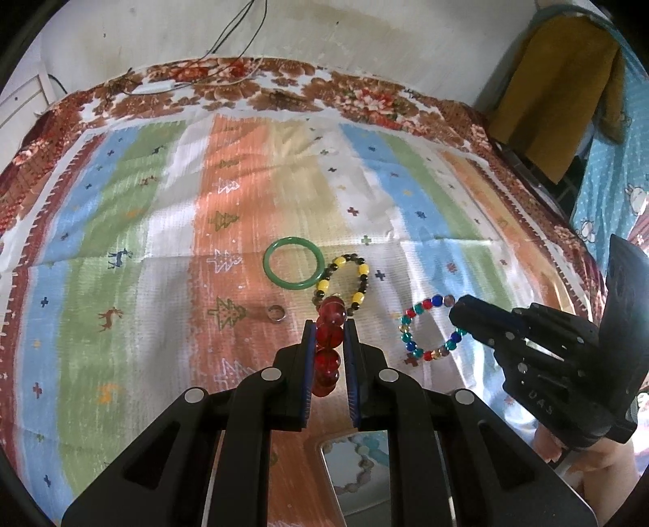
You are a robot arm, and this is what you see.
Seen from the camera, the spot at <405, 166> lies at a depth of 0.540 m.
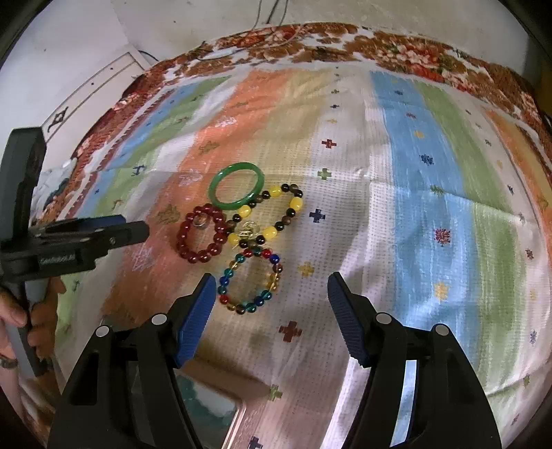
Seen from the camera, the spot at <125, 288> lies at a depth of 0.210 m.
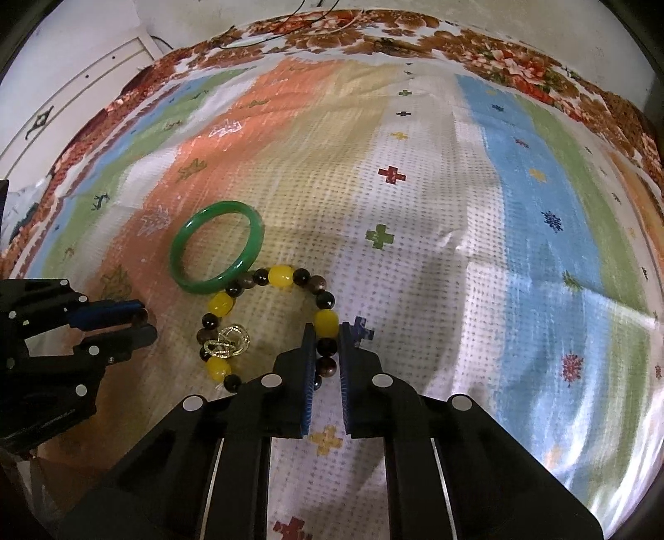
Seen from the camera, the spot at <405, 215> lies at a depth of 0.155 m.
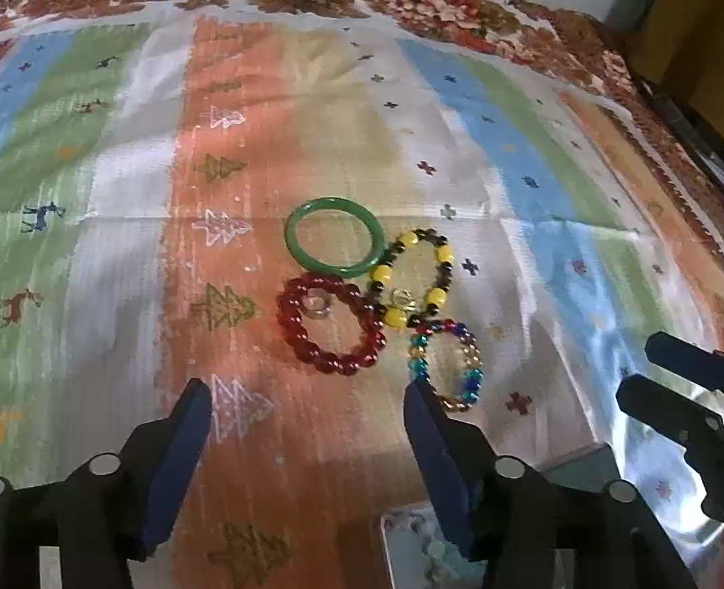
Seen from the camera, the spot at <33, 364> lies at a depth of 0.182 m.
